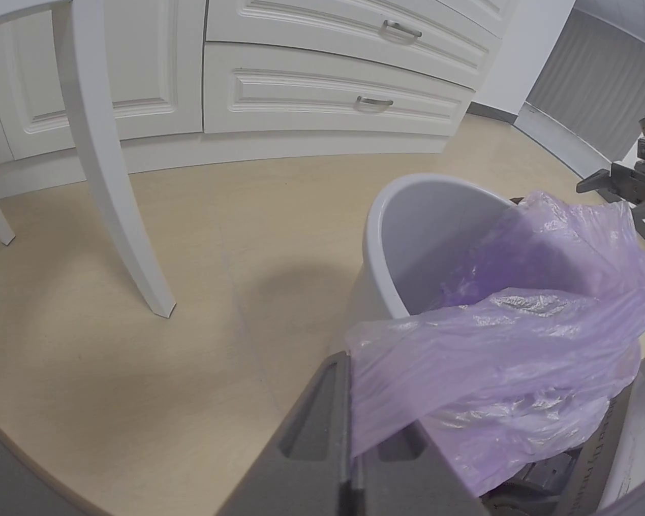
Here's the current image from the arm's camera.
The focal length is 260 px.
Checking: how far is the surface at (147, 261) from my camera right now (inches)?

The surface at (147, 261) is at a depth of 9.9in.

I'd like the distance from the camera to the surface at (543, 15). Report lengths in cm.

The surface at (543, 15) lies at roughly 95.0cm from the camera.

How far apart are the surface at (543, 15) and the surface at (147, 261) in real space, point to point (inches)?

Going straight from the surface at (543, 15) to the surface at (147, 261) covers 97.4in.

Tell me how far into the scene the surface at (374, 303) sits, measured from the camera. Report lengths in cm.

From the viewpoint of this photo, the surface at (374, 303) is 14.0cm away.

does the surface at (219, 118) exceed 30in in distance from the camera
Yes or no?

No.

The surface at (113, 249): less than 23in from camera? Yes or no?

Yes.

